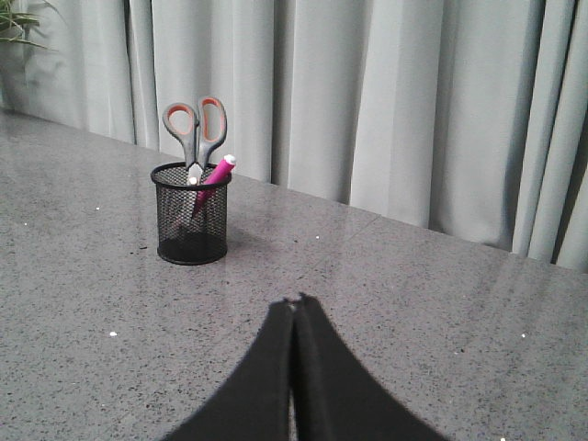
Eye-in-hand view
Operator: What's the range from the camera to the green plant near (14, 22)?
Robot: 40.3 inches
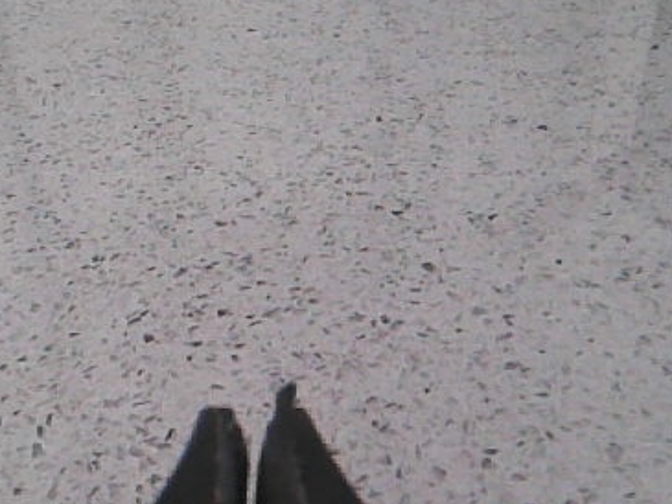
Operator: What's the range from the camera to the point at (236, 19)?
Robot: 13.0 inches
